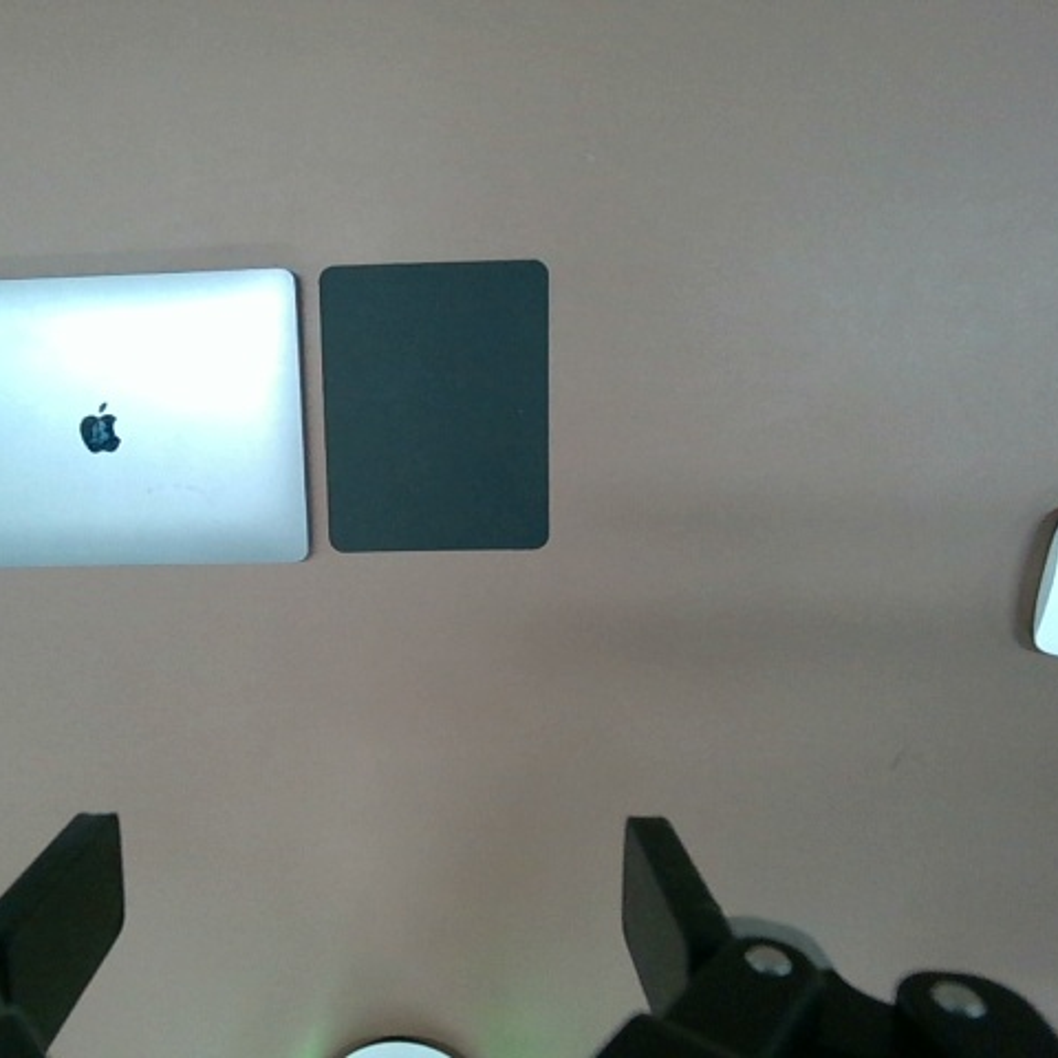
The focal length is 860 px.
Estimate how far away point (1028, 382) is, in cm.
60.6
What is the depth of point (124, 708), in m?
0.670
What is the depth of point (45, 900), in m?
0.121
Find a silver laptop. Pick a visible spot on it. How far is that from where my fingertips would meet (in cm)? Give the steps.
Where the fingertips would meet: at (372, 861), depth ≈ 16.4 cm
Silver laptop: at (106, 419), depth ≈ 62.6 cm
Ahead = object depth - fingertip depth = 62.6 - 16.4 = 46.2 cm
Right of the fingertips ≈ -22.4 cm
Down from the fingertips ≈ -14.9 cm
Total distance = √(ahead² + right² + down²) = √(46.2² + (-22.4)² + (-14.9)²) = 53.5 cm
